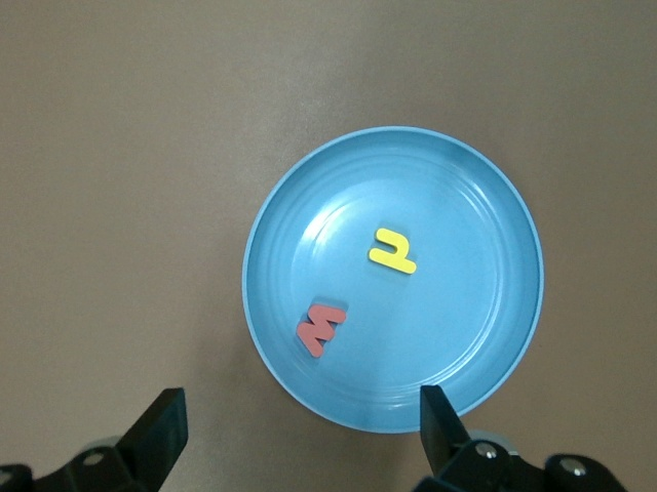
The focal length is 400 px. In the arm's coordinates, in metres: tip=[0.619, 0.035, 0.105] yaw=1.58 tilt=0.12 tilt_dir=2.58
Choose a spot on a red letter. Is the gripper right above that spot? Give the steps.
Red letter: at (321, 327)
Where the gripper would land: (303, 335)
Error right in the image ≈ 0.012 m
Error up in the image ≈ 0.005 m
Image right, in the arm's axes = (cos(yaw), sin(yaw)) = (cos(1.58), sin(1.58)) = (-0.009, 1.000)
Image up, in the arm's axes = (-sin(yaw), cos(yaw)) = (-1.000, -0.009)
Move = error right * image right + error up * image up = 0.012 * (-0.009, 1.000) + 0.005 * (-1.000, -0.009) = (-0.005, 0.012) m
New position = tip + move = (0.619, 0.035) + (-0.005, 0.012) = (0.614, 0.047) m
Length of the move = sqrt((-0.005)^2 + 0.012^2) = 0.013 m
Lined up (within 0.02 m)? 0.013 < 0.02, so yes
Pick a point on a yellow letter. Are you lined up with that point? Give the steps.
Yellow letter: at (393, 261)
Where the gripper would land: (303, 335)
Error right in the image ≈ 0.061 m
Error up in the image ≈ 0.047 m
Image right, in the arm's axes = (cos(yaw), sin(yaw)) = (cos(1.58), sin(1.58)) = (-0.009, 1.000)
Image up, in the arm's axes = (-sin(yaw), cos(yaw)) = (-1.000, -0.009)
Move = error right * image right + error up * image up = 0.061 * (-0.009, 1.000) + 0.047 * (-1.000, -0.009) = (-0.048, 0.061) m
New position = tip + move = (0.619, 0.035) + (-0.048, 0.061) = (0.571, 0.096) m
Length of the move = sqrt((-0.048)^2 + 0.061^2) = 0.078 m
Lined up (within 0.02 m)? 0.078 >= 0.02, so no
